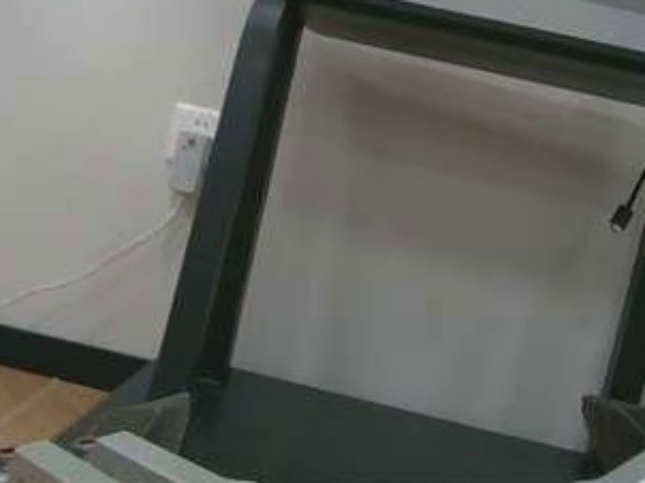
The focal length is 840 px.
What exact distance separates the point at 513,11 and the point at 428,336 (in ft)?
1.54

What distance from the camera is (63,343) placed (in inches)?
48.89

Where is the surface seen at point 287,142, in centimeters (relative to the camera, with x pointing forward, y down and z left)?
(118.4, -14.1, 5.0)

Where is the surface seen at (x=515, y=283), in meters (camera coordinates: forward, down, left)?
(1.180, 0.059, -0.274)

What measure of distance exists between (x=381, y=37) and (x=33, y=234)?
59.2 centimetres

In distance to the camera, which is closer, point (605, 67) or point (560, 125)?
point (605, 67)

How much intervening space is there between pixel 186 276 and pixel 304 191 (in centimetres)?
32.7

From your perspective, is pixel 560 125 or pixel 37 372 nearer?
pixel 560 125

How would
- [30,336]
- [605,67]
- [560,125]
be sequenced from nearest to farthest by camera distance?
[605,67]
[560,125]
[30,336]

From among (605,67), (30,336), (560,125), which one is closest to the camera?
(605,67)

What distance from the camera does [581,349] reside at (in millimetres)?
1182

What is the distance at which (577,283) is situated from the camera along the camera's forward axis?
117.2 centimetres

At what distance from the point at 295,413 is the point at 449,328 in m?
0.27

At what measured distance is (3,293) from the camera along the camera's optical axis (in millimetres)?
1246

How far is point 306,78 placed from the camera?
3.838 ft

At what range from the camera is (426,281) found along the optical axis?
3.906ft

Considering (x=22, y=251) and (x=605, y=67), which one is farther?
(x=22, y=251)

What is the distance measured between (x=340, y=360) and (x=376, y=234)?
0.19 meters

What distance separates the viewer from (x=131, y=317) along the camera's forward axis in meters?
1.23

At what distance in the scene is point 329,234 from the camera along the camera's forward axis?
1194 millimetres

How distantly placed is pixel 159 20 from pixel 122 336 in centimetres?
46.0

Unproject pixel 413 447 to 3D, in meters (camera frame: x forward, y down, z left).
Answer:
(1.038, 0.255, -0.113)

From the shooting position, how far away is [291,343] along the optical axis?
121.7 cm
